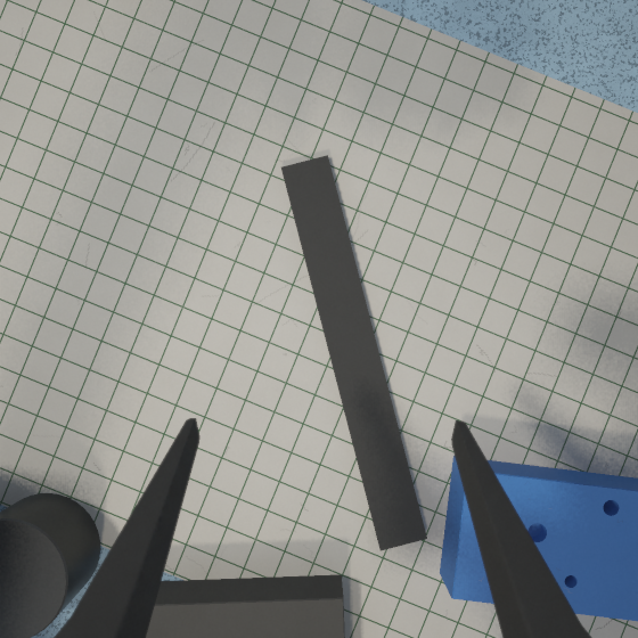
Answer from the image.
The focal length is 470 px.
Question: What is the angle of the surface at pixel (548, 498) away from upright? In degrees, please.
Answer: 90

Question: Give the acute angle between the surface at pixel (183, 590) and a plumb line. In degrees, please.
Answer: 0

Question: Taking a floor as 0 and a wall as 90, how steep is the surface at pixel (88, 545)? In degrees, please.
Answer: 90

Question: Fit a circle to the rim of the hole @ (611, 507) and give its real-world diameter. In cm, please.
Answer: 0.8

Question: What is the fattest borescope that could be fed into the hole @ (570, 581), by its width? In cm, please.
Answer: 0.6

